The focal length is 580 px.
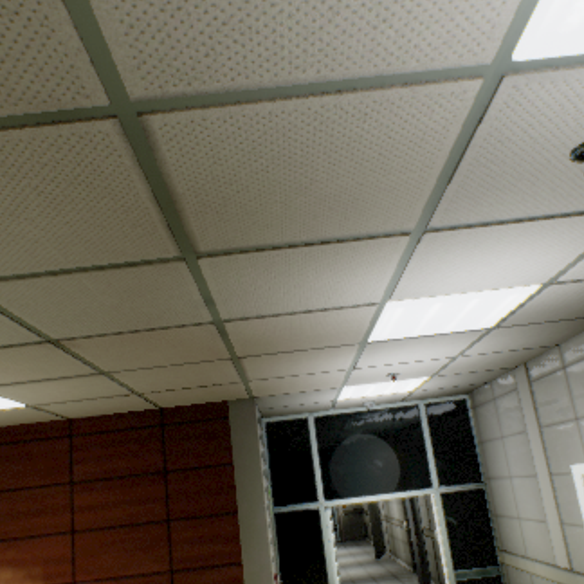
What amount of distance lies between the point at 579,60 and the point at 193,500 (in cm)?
546

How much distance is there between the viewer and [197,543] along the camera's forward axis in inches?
228

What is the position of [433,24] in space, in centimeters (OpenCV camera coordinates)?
(33, -62, 142)

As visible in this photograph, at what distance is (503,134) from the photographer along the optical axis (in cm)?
190

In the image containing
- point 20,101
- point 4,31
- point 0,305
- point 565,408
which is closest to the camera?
point 4,31

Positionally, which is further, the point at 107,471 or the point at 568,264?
the point at 107,471

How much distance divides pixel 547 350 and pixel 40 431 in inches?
211

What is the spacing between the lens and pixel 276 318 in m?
3.52

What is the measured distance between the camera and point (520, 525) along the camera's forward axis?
677 cm

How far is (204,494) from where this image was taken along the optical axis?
5.94m

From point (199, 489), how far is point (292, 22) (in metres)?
5.43

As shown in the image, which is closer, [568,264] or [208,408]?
[568,264]

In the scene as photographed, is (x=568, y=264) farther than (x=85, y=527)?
No

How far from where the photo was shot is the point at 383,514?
55.9ft

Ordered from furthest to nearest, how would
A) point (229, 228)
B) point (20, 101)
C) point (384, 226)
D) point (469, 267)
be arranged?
point (469, 267) > point (384, 226) > point (229, 228) > point (20, 101)

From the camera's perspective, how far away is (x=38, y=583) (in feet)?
18.5

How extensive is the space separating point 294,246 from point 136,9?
4.56 ft

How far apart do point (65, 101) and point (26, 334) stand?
2.10m

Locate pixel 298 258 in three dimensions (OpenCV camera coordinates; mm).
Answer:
(27, -141, 2673)

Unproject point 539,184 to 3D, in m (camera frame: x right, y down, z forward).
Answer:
(0.95, -0.40, 2.27)

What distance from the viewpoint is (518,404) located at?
6.54 m

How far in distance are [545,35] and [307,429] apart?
7110 mm

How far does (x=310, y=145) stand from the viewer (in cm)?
183
